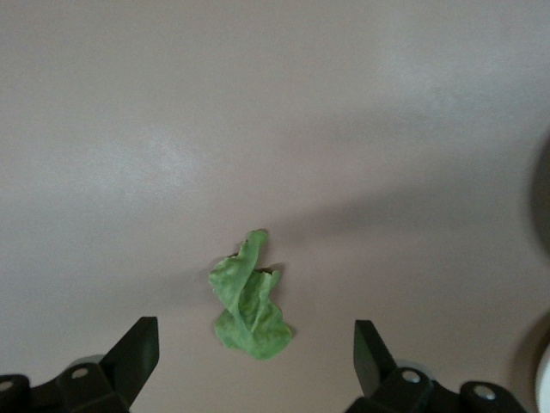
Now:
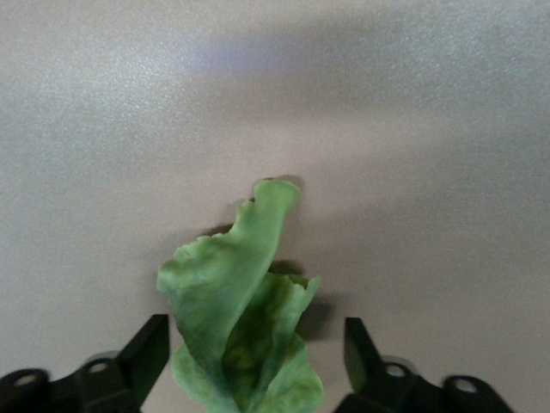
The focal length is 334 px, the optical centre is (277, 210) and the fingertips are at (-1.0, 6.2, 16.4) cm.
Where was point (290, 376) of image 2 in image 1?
[273, 325]
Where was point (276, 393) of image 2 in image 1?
[266, 330]
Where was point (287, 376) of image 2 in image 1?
[271, 325]
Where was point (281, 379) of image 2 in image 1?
[267, 325]
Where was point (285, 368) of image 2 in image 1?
[269, 321]
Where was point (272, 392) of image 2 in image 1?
[264, 329]
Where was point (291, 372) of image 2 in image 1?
[273, 323]
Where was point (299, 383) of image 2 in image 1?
[277, 330]
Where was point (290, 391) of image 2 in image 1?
[272, 332]
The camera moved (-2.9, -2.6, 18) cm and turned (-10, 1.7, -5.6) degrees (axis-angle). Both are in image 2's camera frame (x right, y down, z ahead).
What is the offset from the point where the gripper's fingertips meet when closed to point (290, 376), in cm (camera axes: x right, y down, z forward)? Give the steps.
In image 1: (273, 325)
Lens distortion: small
Corrected for the turn = (273, 325) rotated by (10, -1.7, 5.6) degrees = (255, 262)
Shift in y = 262 - 376 = -114 px
Pixels from centre = 262 - 210 = 52 px
Depth = (focal length * move down - pixels from centre * move ahead) / shift = (334 * (-2.6) - 52 * 18) / (-114) = (-868.4 - 936) / (-114) = -1804.4 / (-114) = 15.8 cm
Right of the camera = (x - centre x) * depth / focal length = (290 - 277) * 15.8 / 334 = 0.6 cm
Down from the camera = (y - centre y) * depth / focal length = (376 - 210) * 15.8 / 334 = 7.9 cm
From the fingertips = (right, down, depth) - fingertips = (0.6, 7.9, 15.8) - (-1.0, 6.2, 16.4) = (1.6, 1.7, -0.6) cm
If I closed now, would that point be between the fingertips? maybe
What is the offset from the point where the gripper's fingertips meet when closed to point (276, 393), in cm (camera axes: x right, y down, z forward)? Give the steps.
In image 1: (266, 330)
Lens distortion: small
Corrected for the turn = (266, 330) rotated by (10, -1.7, 5.6) degrees = (248, 266)
Shift in y = 266 - 393 = -127 px
Pixels from centre = 266 - 210 = 56 px
Depth = (focal length * move down - pixels from centre * move ahead) / shift = (334 * (-2.6) - 56 * 18) / (-127) = (-868.4 - 1008) / (-127) = -1876.4 / (-127) = 14.8 cm
Right of the camera = (x - centre x) * depth / focal length = (276 - 277) * 14.8 / 334 = 0.0 cm
Down from the camera = (y - centre y) * depth / focal length = (393 - 210) * 14.8 / 334 = 8.1 cm
From the fingertips = (right, down, depth) - fingertips = (0.0, 8.1, 14.8) - (-1.0, 6.2, 16.4) = (1.0, 1.9, -1.6) cm
If I closed now, would that point be between the fingertips? no
